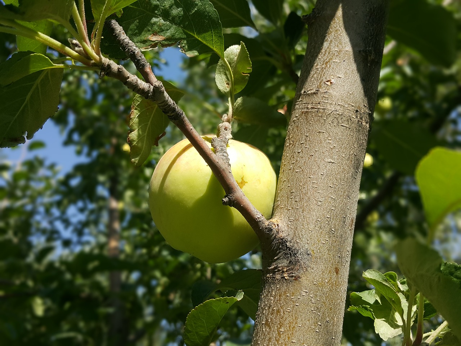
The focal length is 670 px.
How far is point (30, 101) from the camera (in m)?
0.38
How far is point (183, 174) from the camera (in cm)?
36.1
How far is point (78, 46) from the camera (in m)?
0.33
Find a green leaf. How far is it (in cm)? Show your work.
Position in the image: (148, 124)
Opposite edges: (131, 161), (167, 82)
Apparent size = sqrt((167 - 131)^2 + (161 - 82)^2) = 87 px
Physical size ≈ 5.0 cm
Distance from the camera = focal length * physical size / apparent size = 670 * 5.0 / 87 = 38.5 cm
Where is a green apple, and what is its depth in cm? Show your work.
Position in the image: (203, 199)
Opposite edges: (152, 217), (275, 181)
Apparent size = sqrt((275 - 152)^2 + (217 - 181)^2) = 128 px
Physical size ≈ 7.0 cm
Distance from the camera = focal length * physical size / apparent size = 670 * 7.0 / 128 = 36.6 cm
